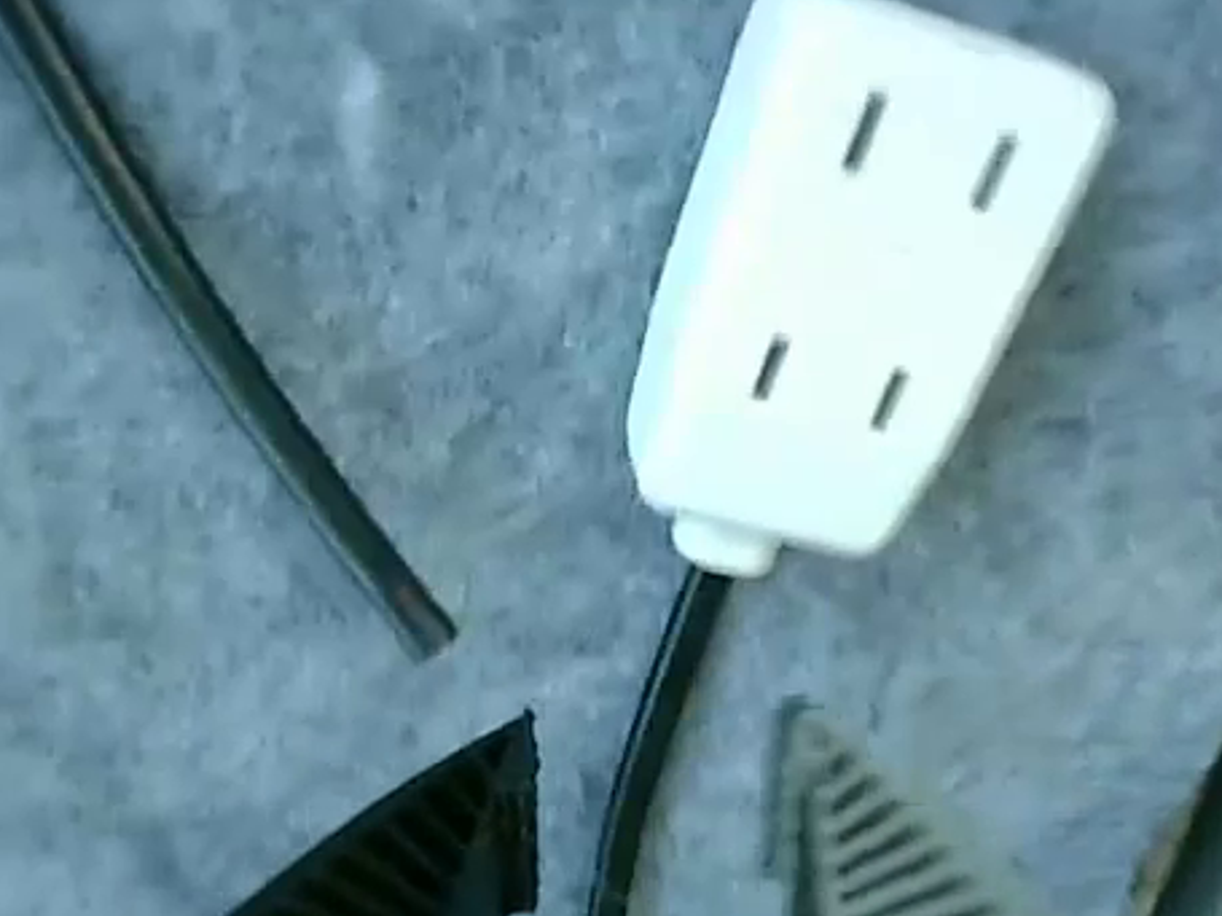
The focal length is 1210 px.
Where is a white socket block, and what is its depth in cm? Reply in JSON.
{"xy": [866, 269], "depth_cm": 10.1}
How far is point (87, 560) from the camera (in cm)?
13.1
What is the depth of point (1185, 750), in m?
0.155
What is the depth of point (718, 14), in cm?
11.0
